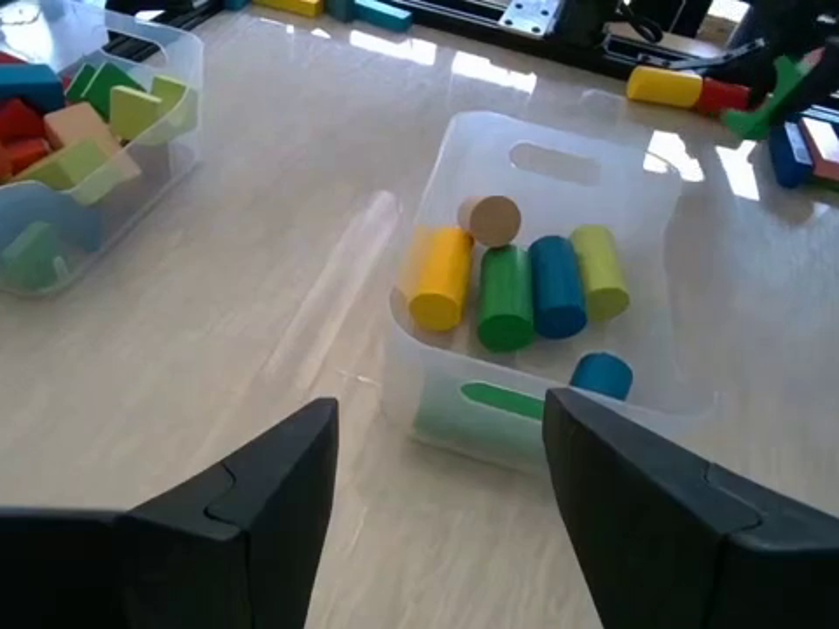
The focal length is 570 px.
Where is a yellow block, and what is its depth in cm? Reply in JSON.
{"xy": [661, 86], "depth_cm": 54.2}
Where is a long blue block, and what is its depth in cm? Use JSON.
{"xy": [792, 165], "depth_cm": 47.0}
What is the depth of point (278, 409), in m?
0.29
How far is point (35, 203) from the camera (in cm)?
28.9
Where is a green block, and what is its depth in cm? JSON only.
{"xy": [745, 123], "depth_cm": 48.3}
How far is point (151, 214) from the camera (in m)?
0.37
